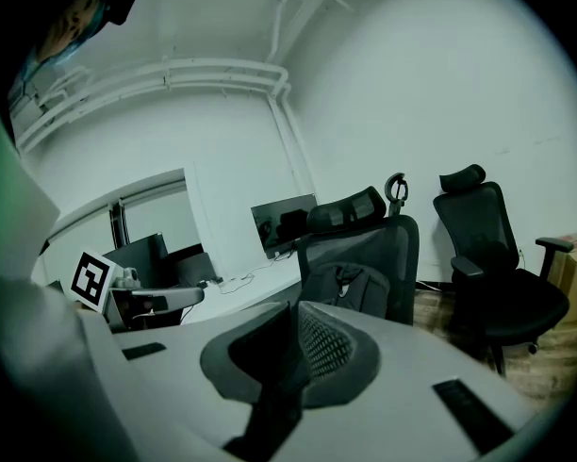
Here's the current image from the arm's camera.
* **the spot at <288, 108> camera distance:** 70.6 inches
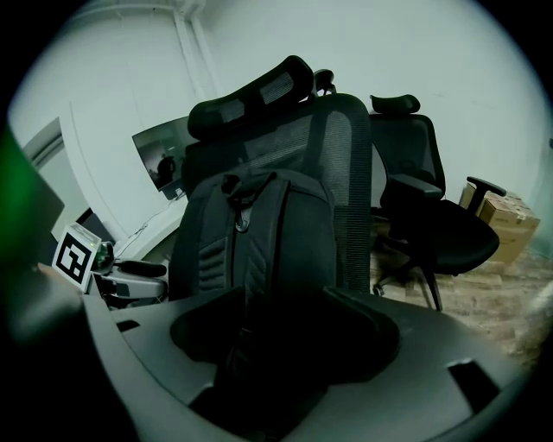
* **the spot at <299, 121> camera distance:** 10.0 inches
